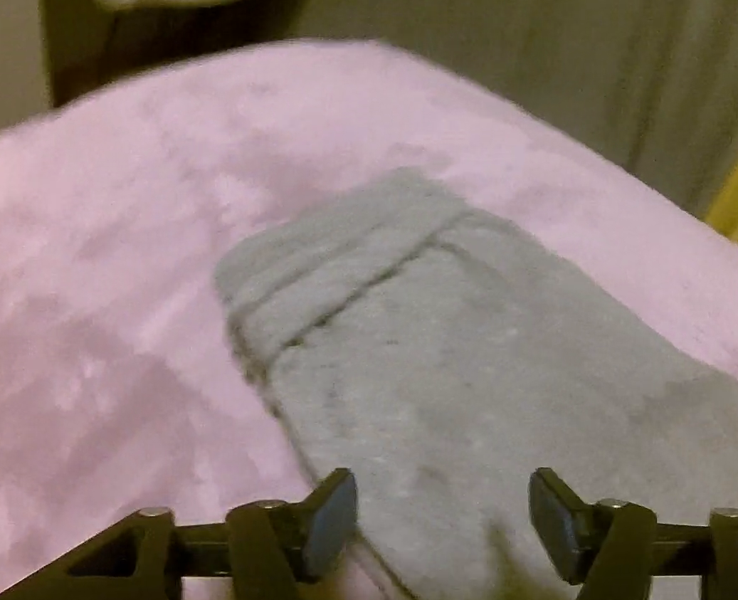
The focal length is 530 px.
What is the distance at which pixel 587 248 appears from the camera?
0.38 meters

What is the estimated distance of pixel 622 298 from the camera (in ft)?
1.13

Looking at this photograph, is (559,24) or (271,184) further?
(559,24)

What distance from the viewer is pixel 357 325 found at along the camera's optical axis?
8.44 inches

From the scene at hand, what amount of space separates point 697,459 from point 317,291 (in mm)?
205

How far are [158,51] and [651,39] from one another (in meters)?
1.37

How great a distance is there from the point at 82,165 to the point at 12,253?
105mm

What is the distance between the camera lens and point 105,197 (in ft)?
1.13

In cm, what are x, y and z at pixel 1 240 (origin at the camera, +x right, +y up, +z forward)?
(-25.2, 4.7, 29.7)

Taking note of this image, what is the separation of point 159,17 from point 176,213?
1.39m

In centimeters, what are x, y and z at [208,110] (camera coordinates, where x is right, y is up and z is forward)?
(-14.5, 17.0, 43.9)

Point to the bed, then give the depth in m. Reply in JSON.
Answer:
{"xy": [82, 322], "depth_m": 0.269}

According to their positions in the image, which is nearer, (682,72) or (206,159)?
(206,159)

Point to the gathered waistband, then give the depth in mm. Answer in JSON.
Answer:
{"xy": [338, 265], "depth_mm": 226}

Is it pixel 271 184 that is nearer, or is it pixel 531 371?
pixel 531 371

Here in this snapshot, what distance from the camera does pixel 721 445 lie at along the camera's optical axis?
0.23 metres

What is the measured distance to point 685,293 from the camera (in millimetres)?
361

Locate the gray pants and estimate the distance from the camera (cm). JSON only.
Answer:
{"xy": [438, 365], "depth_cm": 21.8}

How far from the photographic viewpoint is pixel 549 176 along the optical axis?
0.44 m

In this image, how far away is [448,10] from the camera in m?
1.15
